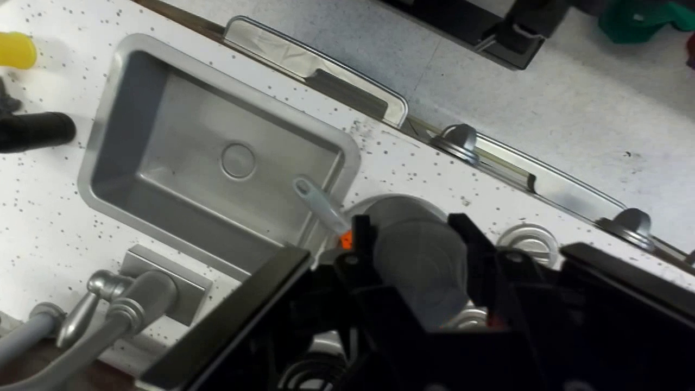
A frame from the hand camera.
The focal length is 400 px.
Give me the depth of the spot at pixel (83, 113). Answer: about 39.4cm
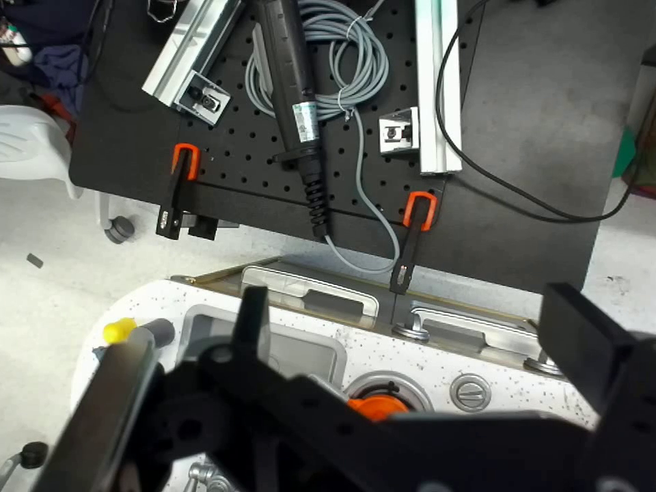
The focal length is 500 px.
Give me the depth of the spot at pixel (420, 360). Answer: about 70.9cm
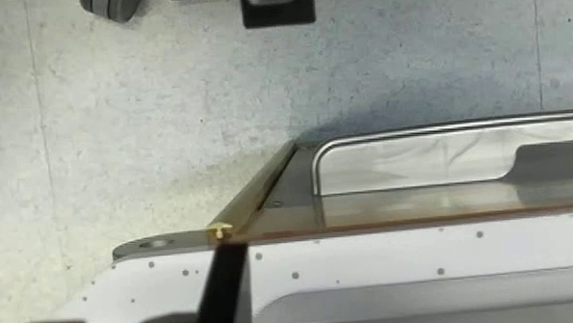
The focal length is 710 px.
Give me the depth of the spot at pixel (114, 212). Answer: about 88.9cm
